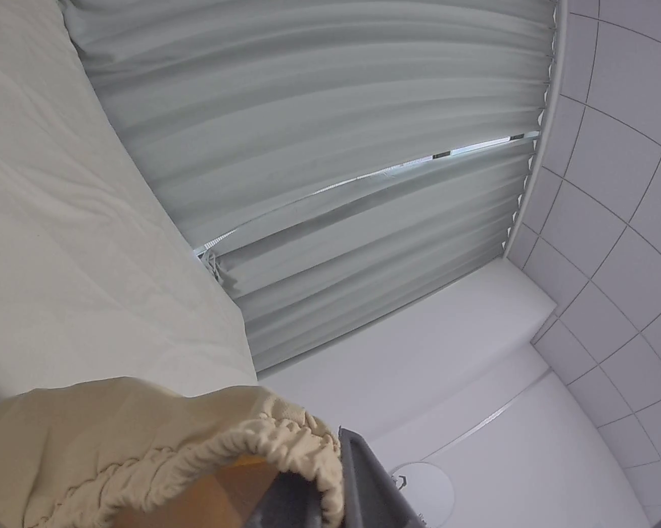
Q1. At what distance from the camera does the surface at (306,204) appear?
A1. About 53.0 inches.

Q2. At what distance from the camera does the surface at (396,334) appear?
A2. About 86.5 inches.

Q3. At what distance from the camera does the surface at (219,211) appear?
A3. About 46.8 inches.

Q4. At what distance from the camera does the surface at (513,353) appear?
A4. About 95.6 inches.

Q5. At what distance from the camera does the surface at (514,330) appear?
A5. About 82.0 inches.

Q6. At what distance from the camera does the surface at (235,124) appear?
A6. About 38.7 inches.

